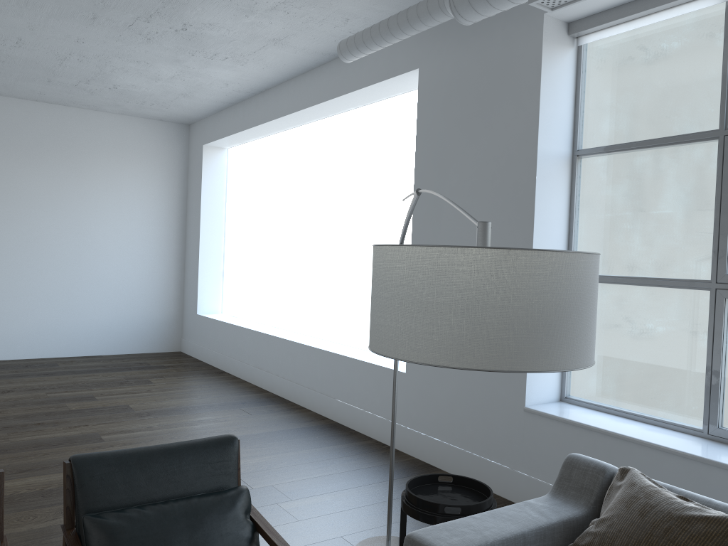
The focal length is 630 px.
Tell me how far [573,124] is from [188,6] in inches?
112

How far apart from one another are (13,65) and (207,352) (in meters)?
3.91

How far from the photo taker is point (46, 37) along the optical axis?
17.8ft

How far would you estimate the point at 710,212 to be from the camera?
14914 millimetres

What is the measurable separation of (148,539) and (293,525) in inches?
53.9

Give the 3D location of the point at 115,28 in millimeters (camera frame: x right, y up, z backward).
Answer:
(-2024, 1989, -5135)

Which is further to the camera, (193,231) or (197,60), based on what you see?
(193,231)

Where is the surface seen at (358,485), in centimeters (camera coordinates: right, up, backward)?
(-3, -135, -400)

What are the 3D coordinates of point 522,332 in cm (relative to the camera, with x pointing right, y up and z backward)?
(26, -10, -102)

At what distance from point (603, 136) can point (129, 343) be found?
11693mm

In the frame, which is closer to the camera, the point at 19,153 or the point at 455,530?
the point at 455,530

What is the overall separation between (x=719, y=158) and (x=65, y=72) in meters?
6.09

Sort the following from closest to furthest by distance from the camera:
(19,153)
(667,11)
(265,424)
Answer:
(667,11) → (265,424) → (19,153)

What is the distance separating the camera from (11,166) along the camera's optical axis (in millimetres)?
7736

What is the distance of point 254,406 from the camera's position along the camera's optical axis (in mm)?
5961

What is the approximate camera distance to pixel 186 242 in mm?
8954

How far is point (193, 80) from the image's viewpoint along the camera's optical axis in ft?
21.7

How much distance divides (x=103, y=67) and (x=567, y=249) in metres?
4.87

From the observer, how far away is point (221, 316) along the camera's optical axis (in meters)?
8.33

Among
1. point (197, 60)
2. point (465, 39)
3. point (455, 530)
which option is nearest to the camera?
point (455, 530)

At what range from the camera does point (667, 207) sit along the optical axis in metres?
14.8

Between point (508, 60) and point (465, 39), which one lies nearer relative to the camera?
point (508, 60)

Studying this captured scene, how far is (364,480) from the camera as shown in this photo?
4.10m
